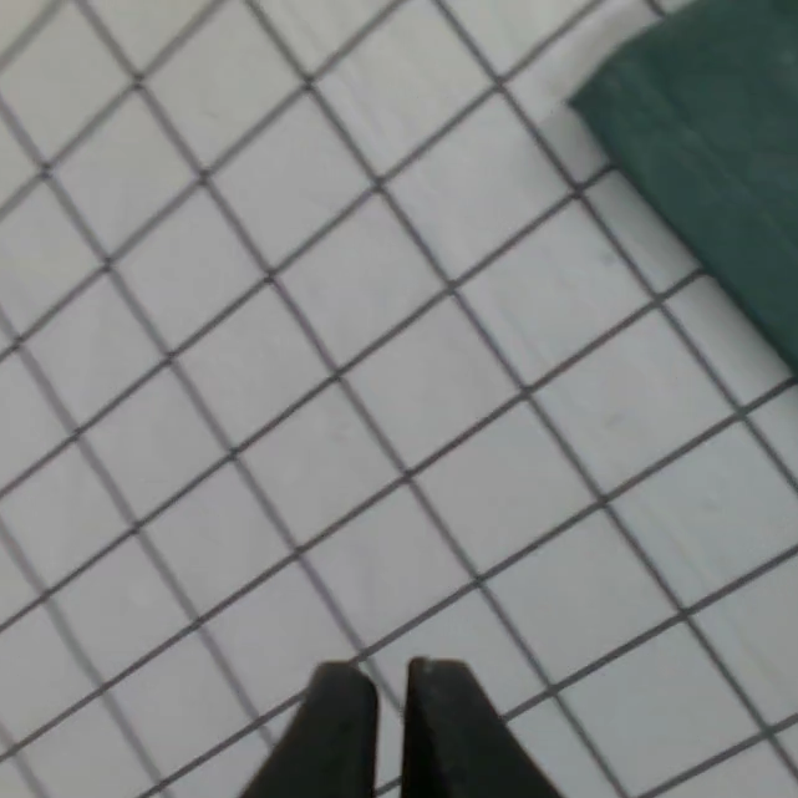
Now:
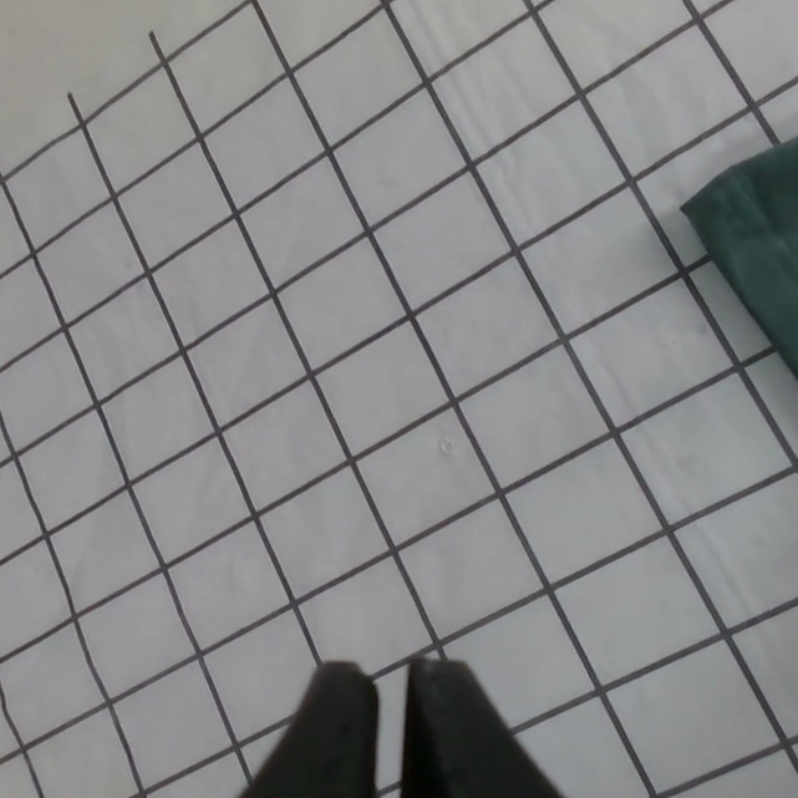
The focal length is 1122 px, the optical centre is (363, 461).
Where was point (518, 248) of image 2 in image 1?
[381, 181]
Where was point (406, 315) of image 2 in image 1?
[265, 276]
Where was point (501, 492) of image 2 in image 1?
[407, 475]
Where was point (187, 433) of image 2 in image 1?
[41, 440]
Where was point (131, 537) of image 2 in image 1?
[1, 565]
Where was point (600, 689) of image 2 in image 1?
[552, 688]
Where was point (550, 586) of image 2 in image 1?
[480, 578]
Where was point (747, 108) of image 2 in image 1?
out of view
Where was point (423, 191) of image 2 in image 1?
[258, 120]
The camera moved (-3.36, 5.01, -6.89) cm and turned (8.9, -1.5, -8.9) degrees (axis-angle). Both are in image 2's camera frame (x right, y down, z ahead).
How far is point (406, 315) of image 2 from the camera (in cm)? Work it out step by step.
Match in image 1: (265, 276)
Lens distortion: small
Without the rotation = (265, 276) rotated by (-8.9, 1.5, 8.9) degrees = (312, 441)
Disparity in y = 441 − 315 = 126 px
Pixels from centre = 441 − 461 = -20 px
Depth = (focal length × move down − pixels from centre × move ahead) ÷ disparity = (1122 × 5.01 − (-20) × (-6.89)) ÷ 126 = (5621.22 − 137.8) ÷ 126 = 5483.42 ÷ 126 = 43.5 cm
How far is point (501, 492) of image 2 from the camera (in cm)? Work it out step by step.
Match in image 1: (407, 475)
Lens distortion: small
Without the rotation = (407, 475) rotated by (-8.9, 1.5, 8.9) degrees = (421, 660)
Disparity in y = 660 − 492 = 168 px
Pixels from centre = 660 − 461 = 199 px
Depth = (focal length × move down − pixels from centre × move ahead) ÷ disparity = (1122 × 5.01 − 199 × (-6.89)) ÷ 168 = (5621.22 − (-1371.11)) ÷ 168 = 6992.33 ÷ 168 = 41.6 cm
